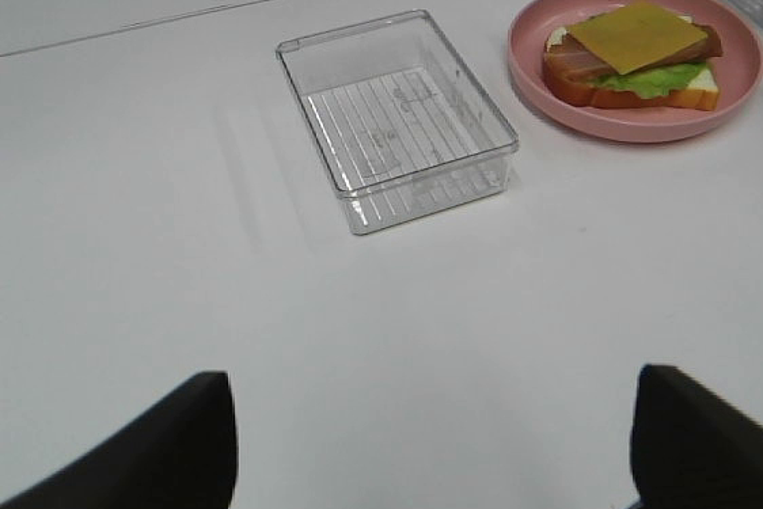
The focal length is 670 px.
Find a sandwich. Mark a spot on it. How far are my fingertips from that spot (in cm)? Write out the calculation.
Where the fingertips would meet: at (431, 415), depth ≈ 12.1 cm
Sandwich: at (641, 54), depth ≈ 54.0 cm
Ahead = object depth − fingertip depth = 54.0 − 12.1 = 41.9 cm
Right of the fingertips ≈ 16.8 cm
Down from the fingertips ≈ -17.9 cm
Straight-line distance = √(ahead² + right² + down²) = √(41.9² + 16.8² + (-17.9)²) = 48.6 cm
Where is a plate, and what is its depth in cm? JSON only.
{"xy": [568, 4], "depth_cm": 63.1}
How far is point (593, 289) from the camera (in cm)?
44.0
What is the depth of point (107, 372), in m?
0.409
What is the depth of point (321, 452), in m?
0.371
